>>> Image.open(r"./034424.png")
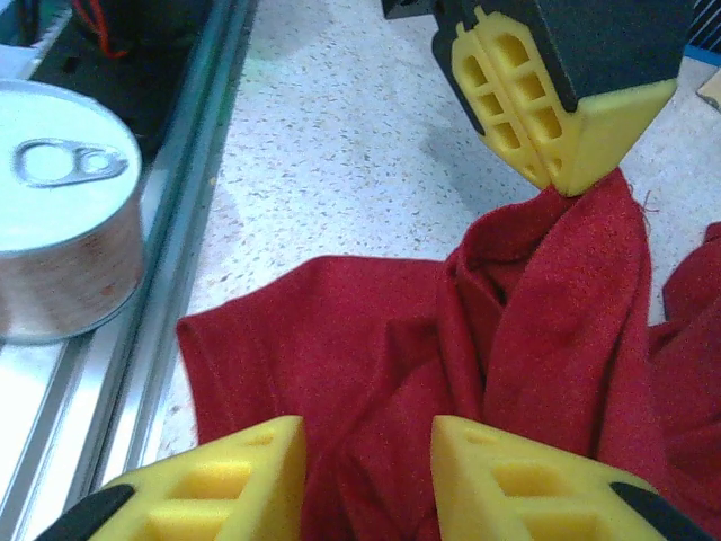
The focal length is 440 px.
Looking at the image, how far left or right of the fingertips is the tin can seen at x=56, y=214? 9.6 cm left
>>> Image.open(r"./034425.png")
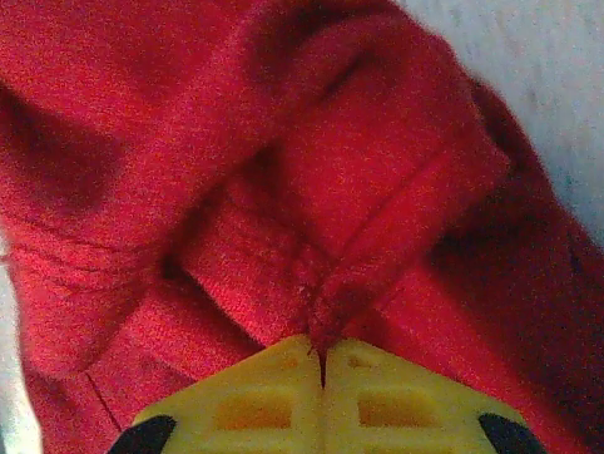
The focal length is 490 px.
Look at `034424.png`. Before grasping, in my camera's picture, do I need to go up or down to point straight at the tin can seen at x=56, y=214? up
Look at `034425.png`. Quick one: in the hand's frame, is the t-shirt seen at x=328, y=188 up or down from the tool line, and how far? 3.1 cm up
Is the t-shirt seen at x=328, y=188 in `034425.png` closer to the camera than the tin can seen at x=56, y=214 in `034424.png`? yes
